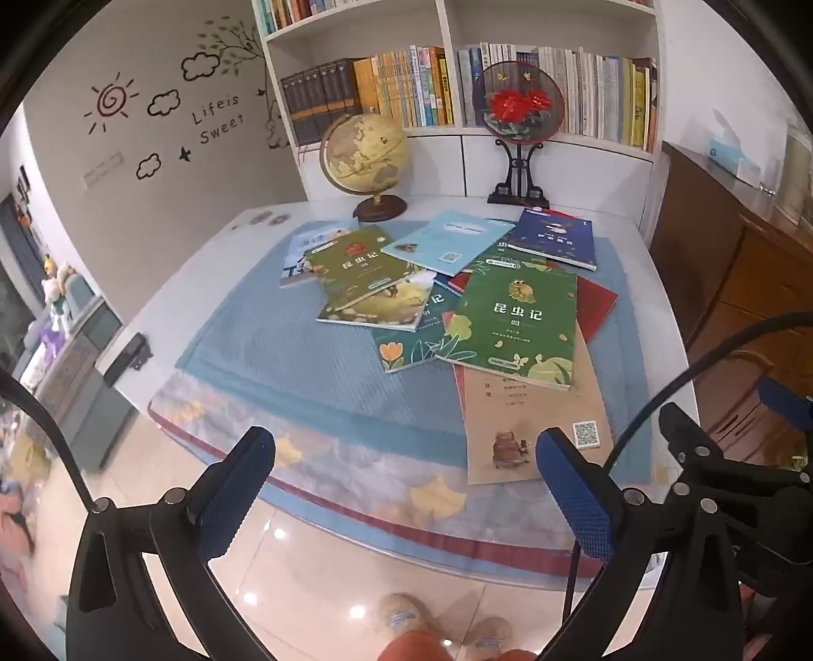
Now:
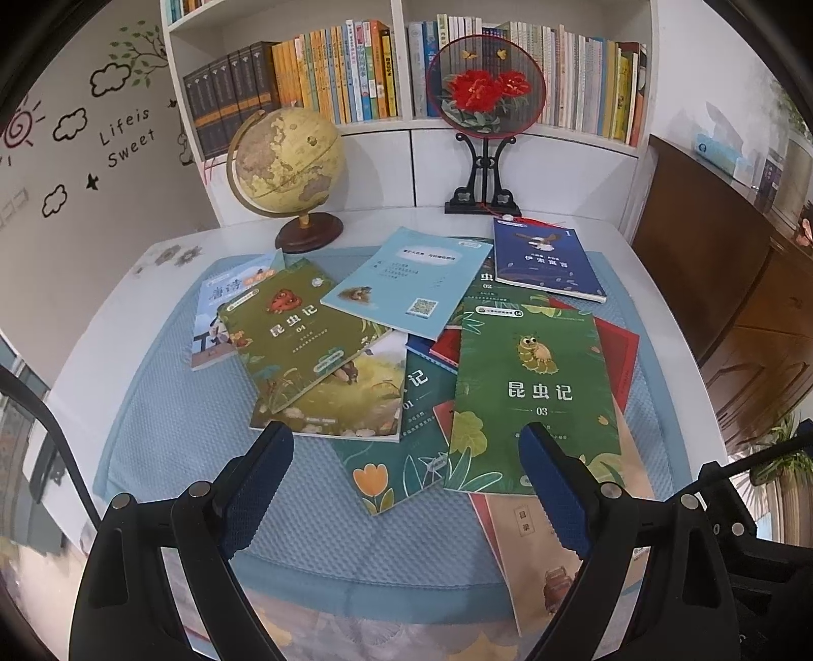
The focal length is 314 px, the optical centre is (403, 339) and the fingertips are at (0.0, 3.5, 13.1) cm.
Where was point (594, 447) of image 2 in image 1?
[551, 352]
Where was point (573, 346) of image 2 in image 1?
[553, 290]
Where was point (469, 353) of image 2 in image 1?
[473, 284]
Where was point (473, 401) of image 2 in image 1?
[468, 311]
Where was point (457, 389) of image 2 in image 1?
[459, 303]
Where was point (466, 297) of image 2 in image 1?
[482, 254]
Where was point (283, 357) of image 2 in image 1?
[349, 280]
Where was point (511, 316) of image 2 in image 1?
[511, 267]
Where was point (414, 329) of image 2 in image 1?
[441, 269]
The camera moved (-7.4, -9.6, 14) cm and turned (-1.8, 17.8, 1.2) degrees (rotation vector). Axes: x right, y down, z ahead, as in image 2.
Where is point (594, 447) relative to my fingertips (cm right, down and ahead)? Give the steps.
Match in image 1: (551, 352)
Lens distortion: too large to triangulate
Depth by eye: about 23.3 cm
Right of the camera: about 17.3 cm
Down from the camera: about 9.8 cm
Offset = (right, down, depth) - fingertips = (17.3, 9.8, 23.3) - (0.0, 3.5, 13.1) = (17.3, 6.3, 10.2) cm
Is that point where the fingertips would close? no
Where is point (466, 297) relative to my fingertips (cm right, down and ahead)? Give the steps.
Match in image 1: (482, 254)
Lens distortion: too large to triangulate
Depth by eye: about 36.8 cm
Right of the camera: about 7.6 cm
Down from the camera: about -5.0 cm
Offset = (right, down, depth) - fingertips = (7.6, -5.0, 36.8) - (0.0, 3.5, 13.1) = (7.6, -8.5, 23.7) cm
Is that point where the fingertips would close? no
